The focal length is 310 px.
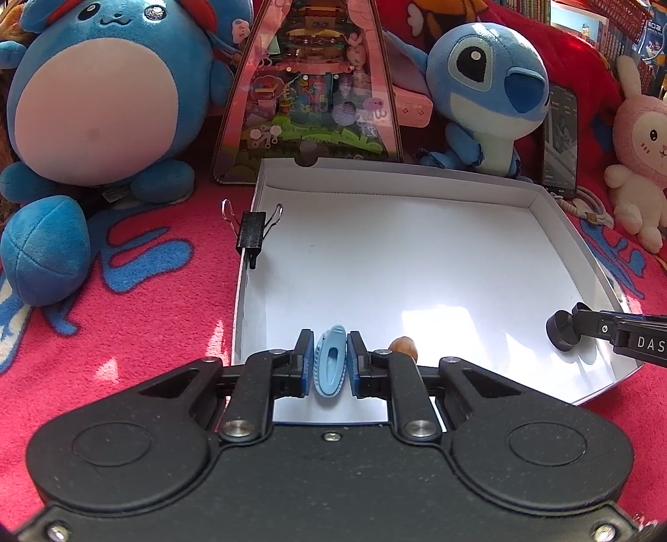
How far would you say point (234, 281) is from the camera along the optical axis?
0.20 metres

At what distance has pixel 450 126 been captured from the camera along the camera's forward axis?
0.901ft

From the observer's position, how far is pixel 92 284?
176 mm

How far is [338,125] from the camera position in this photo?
0.824 ft

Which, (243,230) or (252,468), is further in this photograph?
(243,230)

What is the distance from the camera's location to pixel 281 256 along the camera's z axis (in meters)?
0.21

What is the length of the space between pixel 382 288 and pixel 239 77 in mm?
194

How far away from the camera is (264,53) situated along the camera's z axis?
0.19 m

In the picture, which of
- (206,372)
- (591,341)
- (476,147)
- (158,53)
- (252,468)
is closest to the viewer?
(252,468)

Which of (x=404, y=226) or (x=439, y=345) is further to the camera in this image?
(x=404, y=226)

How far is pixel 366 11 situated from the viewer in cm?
16.7

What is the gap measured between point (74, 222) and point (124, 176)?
2.80 inches

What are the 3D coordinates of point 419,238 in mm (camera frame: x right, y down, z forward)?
(71, -20, 244)

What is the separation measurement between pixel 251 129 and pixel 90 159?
140mm

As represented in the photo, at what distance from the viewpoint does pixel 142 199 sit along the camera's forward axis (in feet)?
0.78

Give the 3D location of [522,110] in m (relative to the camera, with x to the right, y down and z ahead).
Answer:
(0.174, -0.139, 0.220)

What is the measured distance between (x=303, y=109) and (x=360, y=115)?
0.05 meters

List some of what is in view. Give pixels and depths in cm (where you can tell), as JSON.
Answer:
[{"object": "pink triangular display case", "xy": [308, 83], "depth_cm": 22.6}, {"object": "light blue hair clip", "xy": [331, 367], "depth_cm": 15.9}, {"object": "white shallow box", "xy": [537, 200], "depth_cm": 28.7}, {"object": "black binder clip", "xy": [252, 234], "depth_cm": 18.1}, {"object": "brown nut", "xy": [403, 347]}]
